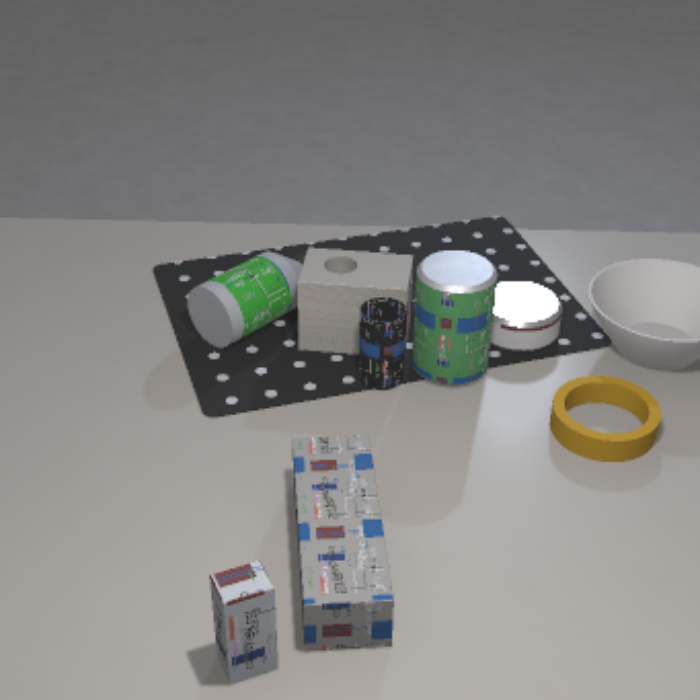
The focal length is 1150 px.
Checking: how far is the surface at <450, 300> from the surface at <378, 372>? 100 mm.
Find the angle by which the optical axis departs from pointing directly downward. 55°.
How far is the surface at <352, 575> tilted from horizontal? 0°.
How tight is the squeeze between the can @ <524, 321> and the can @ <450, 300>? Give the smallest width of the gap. 18 mm.
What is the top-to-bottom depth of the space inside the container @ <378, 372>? 73 mm.
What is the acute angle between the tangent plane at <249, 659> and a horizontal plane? 90°.
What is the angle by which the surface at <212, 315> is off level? 90°.
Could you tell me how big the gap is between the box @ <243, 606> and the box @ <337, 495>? 23 mm.
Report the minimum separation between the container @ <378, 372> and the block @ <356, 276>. 13 mm.
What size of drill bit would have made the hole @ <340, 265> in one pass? 33 mm.
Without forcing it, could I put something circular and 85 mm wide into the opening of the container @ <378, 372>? No.
